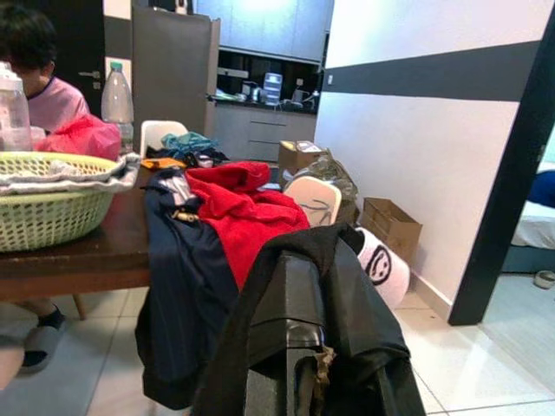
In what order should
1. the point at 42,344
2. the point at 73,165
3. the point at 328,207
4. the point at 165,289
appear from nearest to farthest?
1. the point at 165,289
2. the point at 73,165
3. the point at 328,207
4. the point at 42,344

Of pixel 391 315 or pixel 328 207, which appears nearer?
pixel 391 315

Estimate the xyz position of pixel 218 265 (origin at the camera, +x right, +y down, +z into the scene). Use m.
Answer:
(-0.086, 0.093, 0.526)

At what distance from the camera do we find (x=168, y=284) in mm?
522

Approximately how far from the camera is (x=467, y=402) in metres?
1.18

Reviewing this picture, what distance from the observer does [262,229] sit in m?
0.58

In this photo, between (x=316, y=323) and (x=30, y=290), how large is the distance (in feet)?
1.79

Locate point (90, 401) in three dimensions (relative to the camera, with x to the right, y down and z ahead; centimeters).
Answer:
(-54.2, 57.9, 102.5)

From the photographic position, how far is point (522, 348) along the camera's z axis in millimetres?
1502

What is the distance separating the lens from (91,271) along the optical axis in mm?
499

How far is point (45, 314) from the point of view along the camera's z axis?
1242 millimetres

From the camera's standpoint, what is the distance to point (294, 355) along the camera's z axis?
62 mm

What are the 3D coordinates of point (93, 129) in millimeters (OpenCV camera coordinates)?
(-415, -166, 797)

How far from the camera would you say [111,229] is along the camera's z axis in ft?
1.91

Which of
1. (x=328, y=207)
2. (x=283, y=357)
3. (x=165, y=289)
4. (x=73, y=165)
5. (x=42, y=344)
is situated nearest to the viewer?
(x=283, y=357)

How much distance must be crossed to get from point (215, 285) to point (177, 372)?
0.18 m

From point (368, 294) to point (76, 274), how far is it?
520mm

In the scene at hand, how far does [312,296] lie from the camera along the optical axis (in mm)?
73

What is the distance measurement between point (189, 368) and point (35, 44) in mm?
911

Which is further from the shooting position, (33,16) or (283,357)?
(33,16)

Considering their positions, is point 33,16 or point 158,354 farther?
point 33,16

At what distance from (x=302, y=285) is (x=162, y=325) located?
0.53 metres

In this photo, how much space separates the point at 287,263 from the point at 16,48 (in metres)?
1.15
